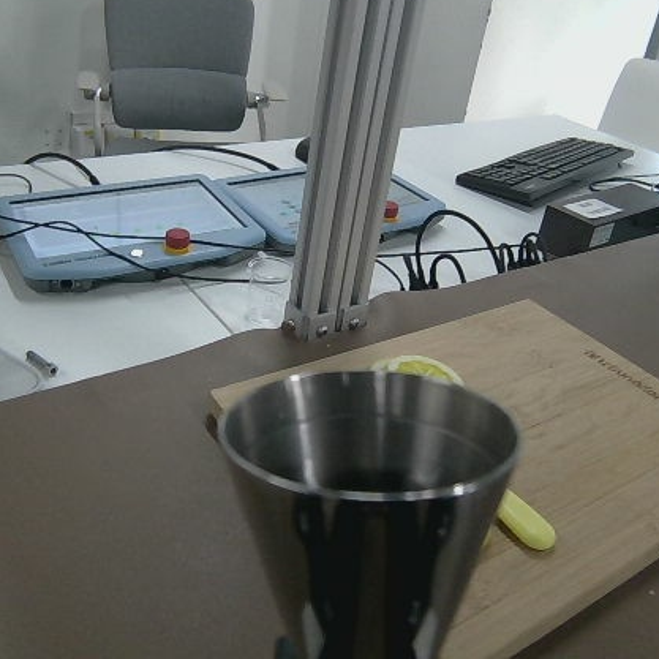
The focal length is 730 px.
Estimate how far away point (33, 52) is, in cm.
226.3
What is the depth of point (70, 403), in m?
0.50
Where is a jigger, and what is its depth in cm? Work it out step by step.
Location: (338, 523)
Opposite edges: (245, 515), (493, 515)
Size in the image = 493 - 245 = 248 px
Actual size ~ 6.4 cm
Distance = focal length * actual size / size in the image = 730 * 6.4 / 248 = 18.8 cm
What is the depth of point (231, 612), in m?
0.37
